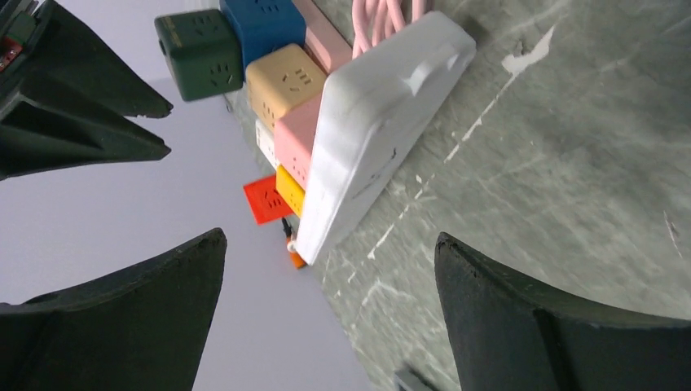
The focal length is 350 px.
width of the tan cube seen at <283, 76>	6.9cm
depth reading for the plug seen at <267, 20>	29.9cm
